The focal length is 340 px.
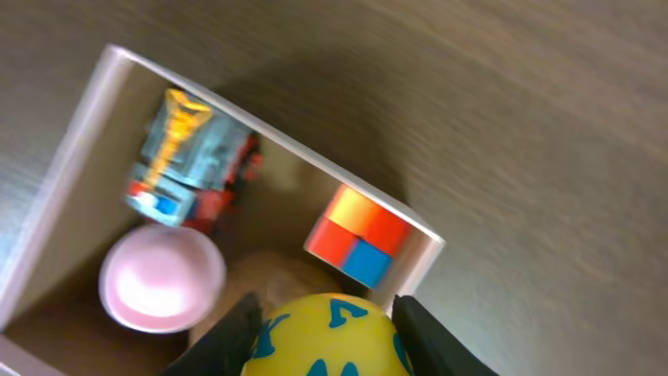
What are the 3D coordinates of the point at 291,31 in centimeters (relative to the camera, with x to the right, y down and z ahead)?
(-3.0, -11.9, 26.0)

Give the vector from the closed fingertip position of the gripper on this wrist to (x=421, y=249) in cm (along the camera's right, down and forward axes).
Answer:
(4.6, -0.3, 7.6)

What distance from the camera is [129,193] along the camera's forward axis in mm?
207

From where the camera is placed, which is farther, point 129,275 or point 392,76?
point 392,76

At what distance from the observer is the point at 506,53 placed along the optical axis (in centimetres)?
25.0

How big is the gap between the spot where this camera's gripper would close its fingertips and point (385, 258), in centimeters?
12.2

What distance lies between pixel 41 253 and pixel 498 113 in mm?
310

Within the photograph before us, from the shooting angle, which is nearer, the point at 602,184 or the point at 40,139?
the point at 602,184

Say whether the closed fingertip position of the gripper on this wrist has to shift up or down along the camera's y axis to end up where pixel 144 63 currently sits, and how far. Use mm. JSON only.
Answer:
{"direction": "up", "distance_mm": 96}

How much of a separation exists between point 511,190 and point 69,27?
0.376m

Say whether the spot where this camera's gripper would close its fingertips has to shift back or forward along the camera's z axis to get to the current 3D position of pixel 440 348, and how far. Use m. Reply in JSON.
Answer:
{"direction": "back", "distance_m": 0.032}

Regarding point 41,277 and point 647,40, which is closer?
point 41,277

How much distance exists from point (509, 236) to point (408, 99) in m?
0.131

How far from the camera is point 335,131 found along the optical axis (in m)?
0.263

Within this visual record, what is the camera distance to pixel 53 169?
11.20 inches

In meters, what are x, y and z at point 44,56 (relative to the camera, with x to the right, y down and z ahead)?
(-0.237, -0.107, 0.277)

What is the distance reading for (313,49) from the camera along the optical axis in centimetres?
26.0

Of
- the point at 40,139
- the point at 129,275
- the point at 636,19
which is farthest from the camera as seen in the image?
the point at 40,139

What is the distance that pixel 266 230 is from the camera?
0.270 meters

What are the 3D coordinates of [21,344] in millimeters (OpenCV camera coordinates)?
(-186, 95, 202)

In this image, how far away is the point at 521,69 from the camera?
0.819 ft

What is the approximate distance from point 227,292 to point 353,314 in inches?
5.95

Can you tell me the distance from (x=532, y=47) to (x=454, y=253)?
0.539 ft

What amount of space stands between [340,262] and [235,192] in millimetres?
104

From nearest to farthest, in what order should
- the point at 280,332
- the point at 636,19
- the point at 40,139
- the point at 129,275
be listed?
the point at 280,332 < the point at 129,275 < the point at 636,19 < the point at 40,139

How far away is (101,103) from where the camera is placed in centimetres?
17.2

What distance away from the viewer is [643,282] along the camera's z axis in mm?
254
